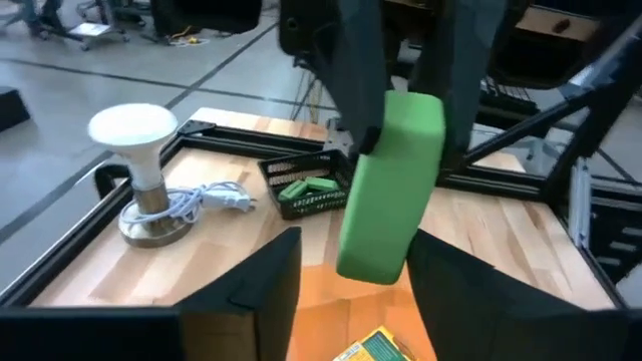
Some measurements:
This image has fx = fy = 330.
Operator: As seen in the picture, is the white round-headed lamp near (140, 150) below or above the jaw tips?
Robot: Above.
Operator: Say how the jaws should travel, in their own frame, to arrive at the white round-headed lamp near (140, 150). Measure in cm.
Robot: 22.3 cm left, 3.6 cm down, 26.6 cm forward.
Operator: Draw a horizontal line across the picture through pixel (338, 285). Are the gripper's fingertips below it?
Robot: No.
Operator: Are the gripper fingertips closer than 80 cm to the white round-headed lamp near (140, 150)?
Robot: Yes.
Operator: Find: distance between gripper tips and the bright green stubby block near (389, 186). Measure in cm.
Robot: 2.7 cm.
